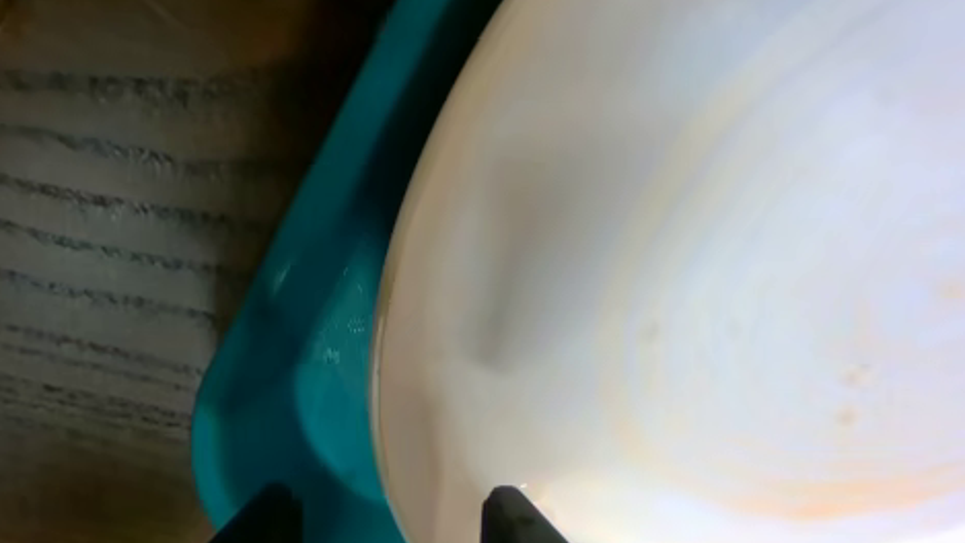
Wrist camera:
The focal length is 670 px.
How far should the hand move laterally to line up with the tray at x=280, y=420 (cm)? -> From here, 1.6 centimeters left.
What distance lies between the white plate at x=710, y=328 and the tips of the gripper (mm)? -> Close to 55 millimeters.
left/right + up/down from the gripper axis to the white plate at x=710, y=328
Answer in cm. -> Shift 4.8 centimeters right and 2.2 centimeters up.
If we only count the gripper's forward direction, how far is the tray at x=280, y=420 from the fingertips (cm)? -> Close to 1.1 centimeters.
